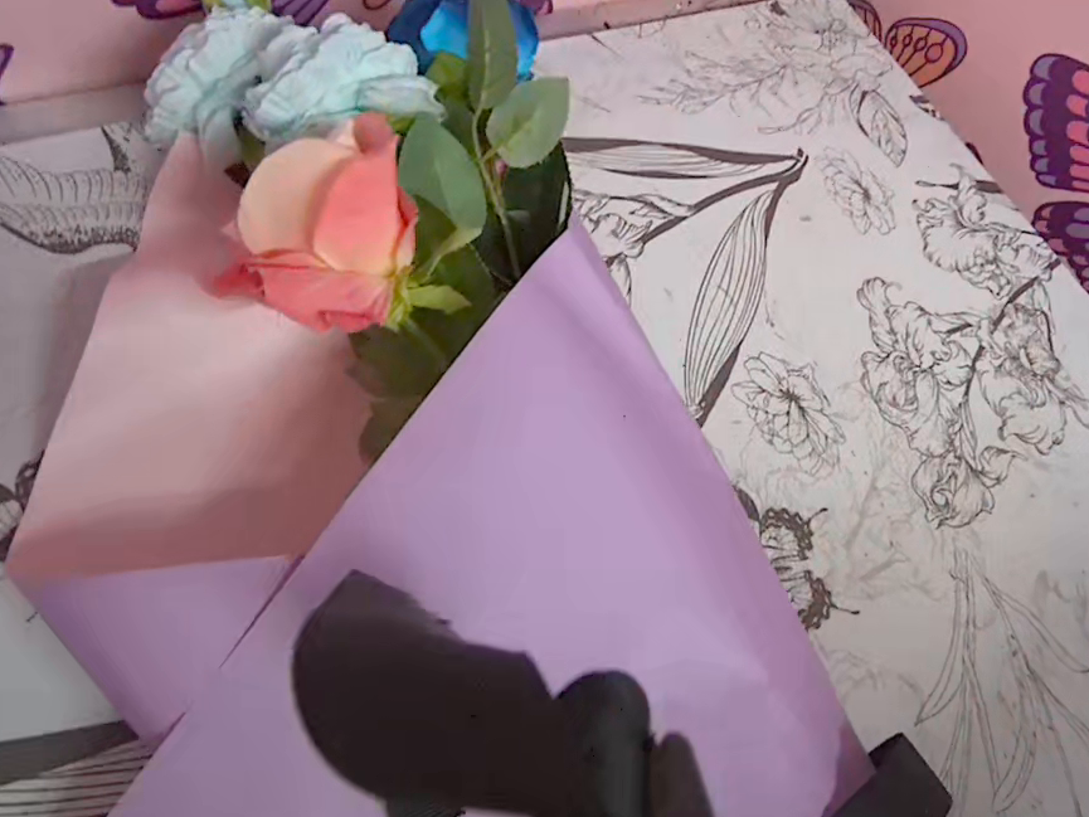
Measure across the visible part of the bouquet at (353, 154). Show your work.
Physical size ~ 14.0 cm
Edges: (241, 251), (522, 10)
Apparent size = sqrt((522 - 241)**2 + (251 - 10)**2) = 370 px
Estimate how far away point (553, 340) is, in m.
0.309
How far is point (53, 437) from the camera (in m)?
0.286
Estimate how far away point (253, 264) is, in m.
0.290
